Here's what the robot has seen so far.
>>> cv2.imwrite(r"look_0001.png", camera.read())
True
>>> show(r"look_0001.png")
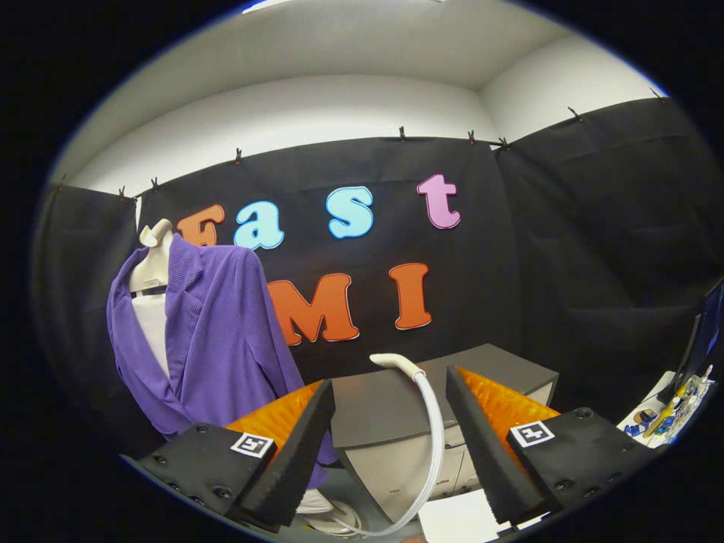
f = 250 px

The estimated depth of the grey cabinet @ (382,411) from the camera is 46.9 cm.
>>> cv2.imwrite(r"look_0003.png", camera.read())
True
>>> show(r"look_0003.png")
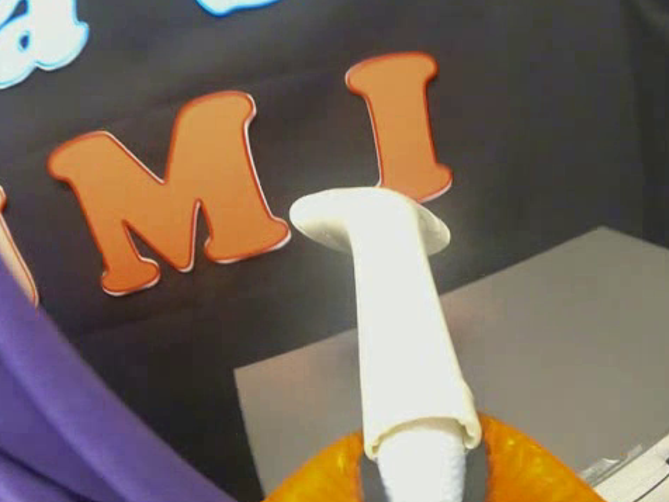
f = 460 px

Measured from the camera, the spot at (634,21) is 83.6 cm away.
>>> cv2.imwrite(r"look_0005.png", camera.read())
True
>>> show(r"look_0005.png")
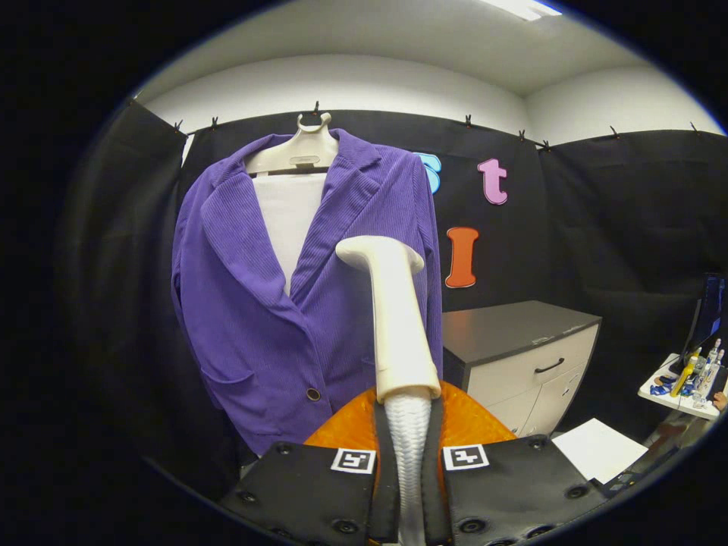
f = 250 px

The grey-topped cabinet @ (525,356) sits 43.0 cm from the camera.
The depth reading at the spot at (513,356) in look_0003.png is 40.4 cm.
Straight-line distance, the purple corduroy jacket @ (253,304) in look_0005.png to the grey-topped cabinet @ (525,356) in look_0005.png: 54.2 cm.
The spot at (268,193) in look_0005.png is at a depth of 37.0 cm.
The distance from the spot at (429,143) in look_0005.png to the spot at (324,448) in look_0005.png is 137.8 cm.
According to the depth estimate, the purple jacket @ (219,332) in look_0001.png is 35.1 cm from the camera.
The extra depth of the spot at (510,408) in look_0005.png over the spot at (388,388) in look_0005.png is 35.5 cm.
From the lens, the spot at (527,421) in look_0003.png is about 32.2 cm away.
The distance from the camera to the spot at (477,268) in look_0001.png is 112.8 cm.
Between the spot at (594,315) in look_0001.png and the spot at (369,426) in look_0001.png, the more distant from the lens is the spot at (594,315) in look_0001.png.
